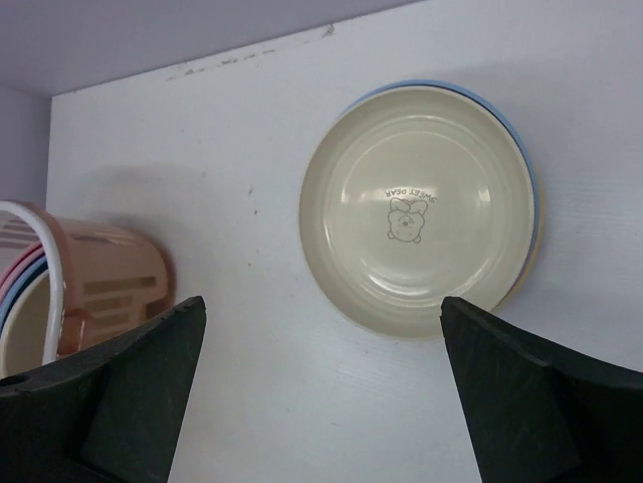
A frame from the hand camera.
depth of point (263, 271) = 46.4 centimetres.
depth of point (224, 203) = 50.1 centimetres.
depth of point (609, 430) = 6.1 centimetres.
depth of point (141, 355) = 9.7 centimetres.
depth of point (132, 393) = 9.3 centimetres.
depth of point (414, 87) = 28.4 centimetres.
